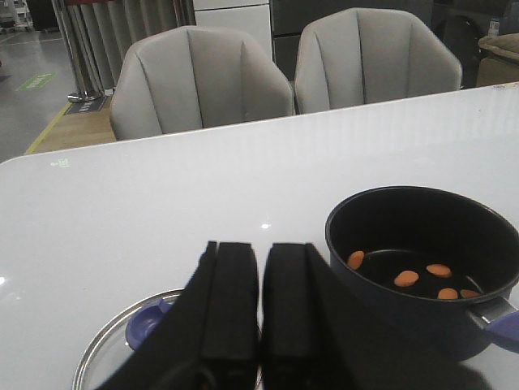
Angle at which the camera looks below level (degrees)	32 degrees
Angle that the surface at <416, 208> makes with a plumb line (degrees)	6 degrees
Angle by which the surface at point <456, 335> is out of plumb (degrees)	9 degrees
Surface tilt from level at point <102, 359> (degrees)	1 degree
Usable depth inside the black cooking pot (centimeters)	8.5 cm
